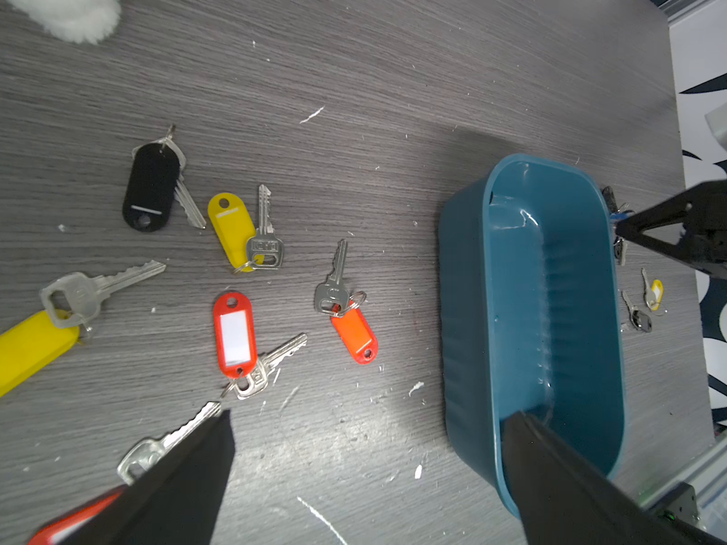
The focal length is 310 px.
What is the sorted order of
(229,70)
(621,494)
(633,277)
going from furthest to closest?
(633,277) → (229,70) → (621,494)

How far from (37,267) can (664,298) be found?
2.294ft

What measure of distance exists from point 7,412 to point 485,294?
26.1cm

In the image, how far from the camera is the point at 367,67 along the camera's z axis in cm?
24.8

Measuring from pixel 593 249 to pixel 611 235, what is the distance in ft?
0.06

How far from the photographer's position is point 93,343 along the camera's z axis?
16.0 cm

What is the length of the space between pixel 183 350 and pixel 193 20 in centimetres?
19.5

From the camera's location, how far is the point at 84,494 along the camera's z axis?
0.512 feet

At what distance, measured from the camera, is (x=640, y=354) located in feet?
1.38

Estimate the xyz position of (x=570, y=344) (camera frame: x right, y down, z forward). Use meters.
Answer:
(0.203, 0.066, 0.304)

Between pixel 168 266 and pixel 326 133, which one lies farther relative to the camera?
pixel 326 133

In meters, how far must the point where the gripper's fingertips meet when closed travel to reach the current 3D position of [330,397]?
0.13

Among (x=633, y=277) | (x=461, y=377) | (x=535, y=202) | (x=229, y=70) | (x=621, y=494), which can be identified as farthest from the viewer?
(x=633, y=277)

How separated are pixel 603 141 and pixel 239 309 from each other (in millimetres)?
502

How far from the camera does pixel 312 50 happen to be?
22.7cm

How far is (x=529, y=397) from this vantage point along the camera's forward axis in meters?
0.31

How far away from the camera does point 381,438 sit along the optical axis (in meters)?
0.23

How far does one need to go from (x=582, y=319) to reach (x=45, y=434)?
0.39m

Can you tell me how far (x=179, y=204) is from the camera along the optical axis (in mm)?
182

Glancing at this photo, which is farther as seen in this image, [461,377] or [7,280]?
[461,377]

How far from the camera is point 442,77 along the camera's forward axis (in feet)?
0.94

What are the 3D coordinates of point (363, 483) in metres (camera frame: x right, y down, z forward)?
(0.000, 0.143, 0.225)

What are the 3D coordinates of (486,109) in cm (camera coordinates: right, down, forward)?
(12.6, -15.7, 31.0)

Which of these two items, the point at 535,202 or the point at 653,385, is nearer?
the point at 535,202

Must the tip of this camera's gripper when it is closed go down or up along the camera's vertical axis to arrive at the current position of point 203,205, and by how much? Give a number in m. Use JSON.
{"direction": "up", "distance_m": 0.087}

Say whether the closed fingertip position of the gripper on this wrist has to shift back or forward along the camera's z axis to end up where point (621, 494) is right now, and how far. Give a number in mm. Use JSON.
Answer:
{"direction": "back", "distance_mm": 32}

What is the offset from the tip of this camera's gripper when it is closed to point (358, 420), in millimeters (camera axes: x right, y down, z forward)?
(-3, 54, 130)
